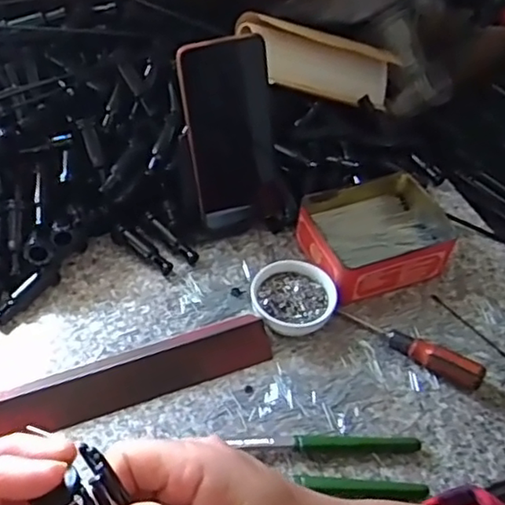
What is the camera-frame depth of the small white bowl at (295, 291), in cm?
55.0
